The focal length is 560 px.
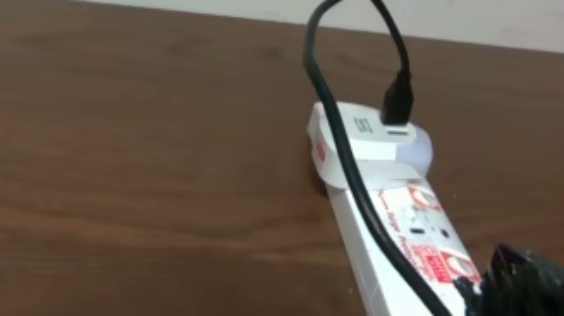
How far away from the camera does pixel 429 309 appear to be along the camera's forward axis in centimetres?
29.1

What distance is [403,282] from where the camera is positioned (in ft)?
1.006

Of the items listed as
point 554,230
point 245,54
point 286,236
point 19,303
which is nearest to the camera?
point 19,303

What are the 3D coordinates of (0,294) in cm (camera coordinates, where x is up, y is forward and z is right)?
(-7.0, 27.3, -14.3)

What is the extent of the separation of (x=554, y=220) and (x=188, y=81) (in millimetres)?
284

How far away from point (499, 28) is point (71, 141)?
507mm

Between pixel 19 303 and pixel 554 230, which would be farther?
pixel 554 230

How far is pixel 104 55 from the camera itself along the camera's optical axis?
480 mm

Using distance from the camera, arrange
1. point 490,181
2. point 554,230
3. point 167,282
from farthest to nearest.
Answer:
point 490,181
point 554,230
point 167,282

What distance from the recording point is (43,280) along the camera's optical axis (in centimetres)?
28.5

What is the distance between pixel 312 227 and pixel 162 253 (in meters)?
0.094

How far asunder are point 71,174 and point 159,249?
3.35 inches

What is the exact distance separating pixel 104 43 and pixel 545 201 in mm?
377

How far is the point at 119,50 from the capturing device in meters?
0.491

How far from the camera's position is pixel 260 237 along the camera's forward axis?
13.41 inches

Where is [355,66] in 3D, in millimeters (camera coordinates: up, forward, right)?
(88, 541, 67)

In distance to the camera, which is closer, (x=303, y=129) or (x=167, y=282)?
(x=167, y=282)

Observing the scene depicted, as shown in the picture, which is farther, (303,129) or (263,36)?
(263,36)

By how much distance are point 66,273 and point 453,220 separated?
24.2 centimetres

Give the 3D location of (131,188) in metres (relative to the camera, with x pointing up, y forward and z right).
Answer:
(-0.020, 0.353, -0.097)

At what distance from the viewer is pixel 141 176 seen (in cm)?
36.4

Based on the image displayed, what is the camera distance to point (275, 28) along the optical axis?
585 mm

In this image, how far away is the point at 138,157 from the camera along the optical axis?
14.86 inches
